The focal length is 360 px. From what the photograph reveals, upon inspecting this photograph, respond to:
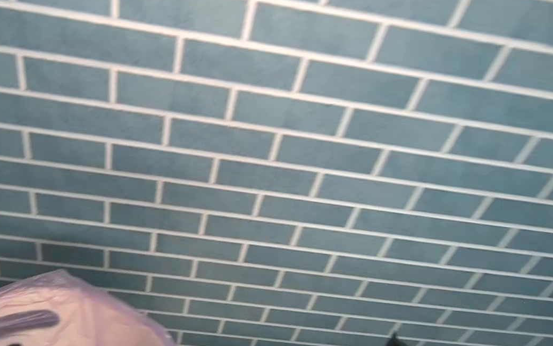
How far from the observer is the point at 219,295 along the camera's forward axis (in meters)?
0.545

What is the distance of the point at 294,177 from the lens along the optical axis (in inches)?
17.46

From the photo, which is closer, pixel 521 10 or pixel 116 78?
pixel 116 78

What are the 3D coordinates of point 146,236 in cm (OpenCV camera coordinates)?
(-17.6, 7.9, 45.6)

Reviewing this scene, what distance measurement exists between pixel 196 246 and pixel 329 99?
250 mm

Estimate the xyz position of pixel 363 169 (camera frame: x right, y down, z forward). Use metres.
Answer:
(0.096, -0.004, 0.454)

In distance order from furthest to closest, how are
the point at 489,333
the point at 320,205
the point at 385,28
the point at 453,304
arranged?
the point at 489,333 > the point at 453,304 > the point at 320,205 > the point at 385,28

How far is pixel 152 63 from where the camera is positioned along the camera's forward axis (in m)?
0.331

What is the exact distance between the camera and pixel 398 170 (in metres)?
0.463

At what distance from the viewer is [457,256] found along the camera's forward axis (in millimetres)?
573

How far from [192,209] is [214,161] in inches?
2.93

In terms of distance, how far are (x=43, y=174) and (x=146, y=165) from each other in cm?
12.4

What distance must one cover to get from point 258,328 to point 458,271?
12.07 inches

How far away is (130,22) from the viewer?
30.6 centimetres

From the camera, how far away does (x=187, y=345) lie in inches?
23.89

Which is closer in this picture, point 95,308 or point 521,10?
point 95,308

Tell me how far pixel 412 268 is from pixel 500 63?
0.286 metres

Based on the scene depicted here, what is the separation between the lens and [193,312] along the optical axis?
55.8 cm

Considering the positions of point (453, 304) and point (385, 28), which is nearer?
point (385, 28)

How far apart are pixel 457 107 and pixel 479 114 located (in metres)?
0.029

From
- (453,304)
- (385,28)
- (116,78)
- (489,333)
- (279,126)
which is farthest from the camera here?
(489,333)

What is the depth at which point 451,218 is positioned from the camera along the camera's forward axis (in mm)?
525

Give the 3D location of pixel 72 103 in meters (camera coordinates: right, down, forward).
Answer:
(-0.216, -0.068, 0.337)
